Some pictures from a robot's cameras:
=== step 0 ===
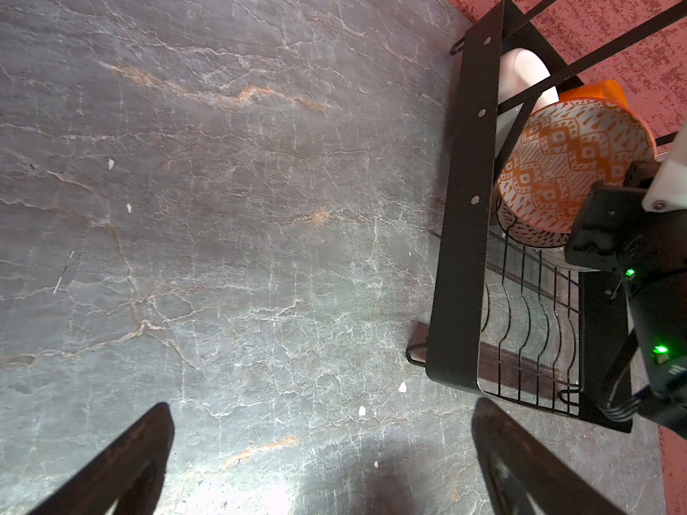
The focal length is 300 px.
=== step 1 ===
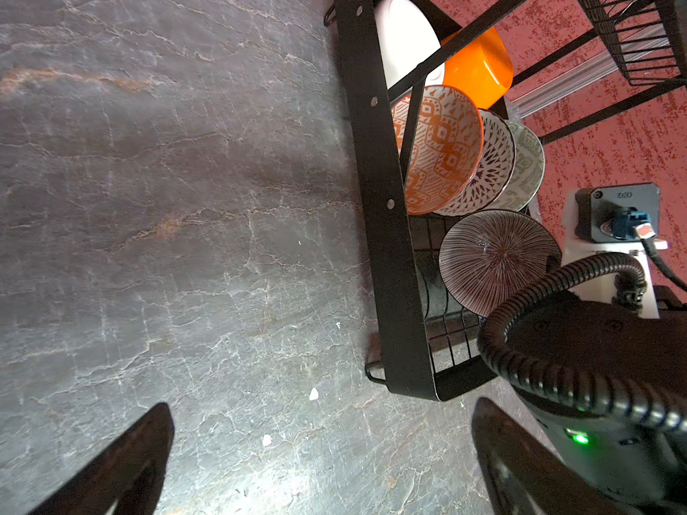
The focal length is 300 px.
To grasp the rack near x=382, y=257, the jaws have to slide right.
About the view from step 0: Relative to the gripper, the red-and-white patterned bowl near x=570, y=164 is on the right.
